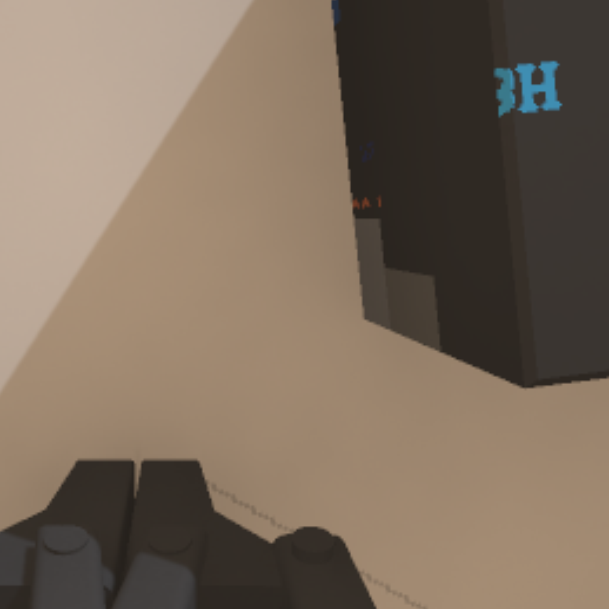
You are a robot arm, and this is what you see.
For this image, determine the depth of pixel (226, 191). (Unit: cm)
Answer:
11.1 centimeters
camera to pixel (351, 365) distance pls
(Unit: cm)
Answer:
11.7 centimeters
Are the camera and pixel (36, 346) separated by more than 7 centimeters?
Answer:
yes
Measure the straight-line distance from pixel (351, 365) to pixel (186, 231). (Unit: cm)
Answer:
3.0 centimeters
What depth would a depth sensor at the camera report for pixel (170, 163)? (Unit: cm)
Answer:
10.9 centimeters
